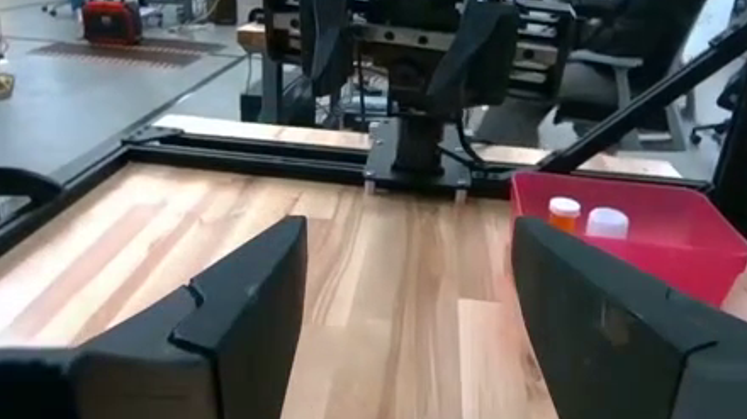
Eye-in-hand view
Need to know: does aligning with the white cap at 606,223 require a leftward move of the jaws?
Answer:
No
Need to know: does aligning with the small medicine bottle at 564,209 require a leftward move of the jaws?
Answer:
No
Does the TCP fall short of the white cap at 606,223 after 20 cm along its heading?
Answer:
Yes
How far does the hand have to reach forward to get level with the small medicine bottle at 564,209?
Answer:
Looks like 14.3 in.
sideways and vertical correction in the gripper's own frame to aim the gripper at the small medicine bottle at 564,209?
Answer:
It's 6.6 in to the right and 6.8 in down in the gripper's frame.
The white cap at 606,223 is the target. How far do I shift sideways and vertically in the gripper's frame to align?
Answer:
The sideways and vertical offset from the gripper's axis to the white cap at 606,223 is 7.8 in to the right and 6.8 in down.
